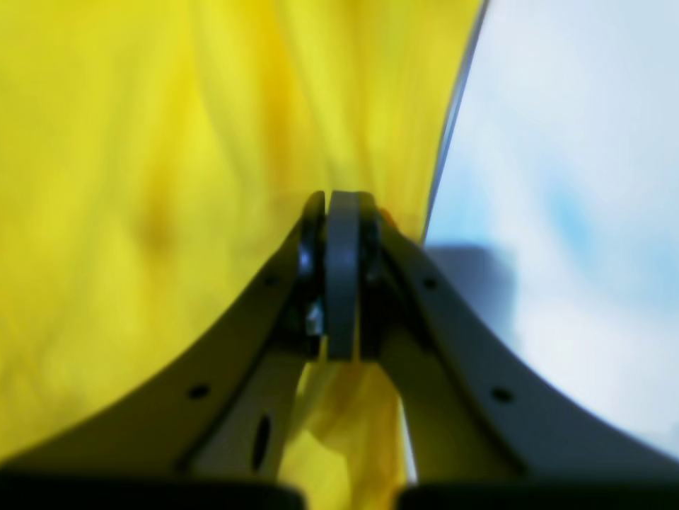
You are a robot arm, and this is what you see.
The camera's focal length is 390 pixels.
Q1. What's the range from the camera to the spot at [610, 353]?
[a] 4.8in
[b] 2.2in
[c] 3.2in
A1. [a]

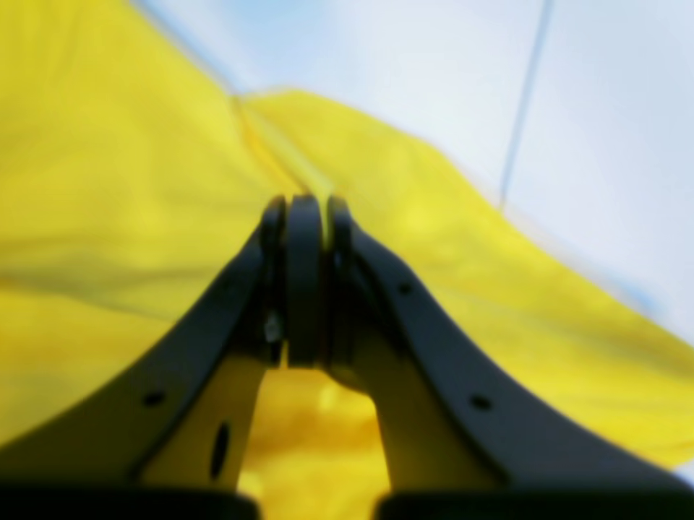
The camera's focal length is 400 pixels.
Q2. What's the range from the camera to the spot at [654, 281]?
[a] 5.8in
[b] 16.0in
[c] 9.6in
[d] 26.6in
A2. [a]

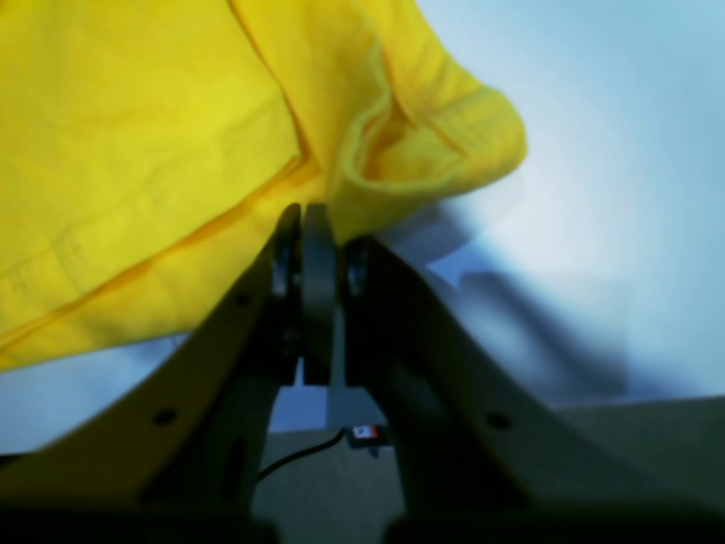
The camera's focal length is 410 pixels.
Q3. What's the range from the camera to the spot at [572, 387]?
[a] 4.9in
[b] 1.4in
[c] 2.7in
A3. [a]

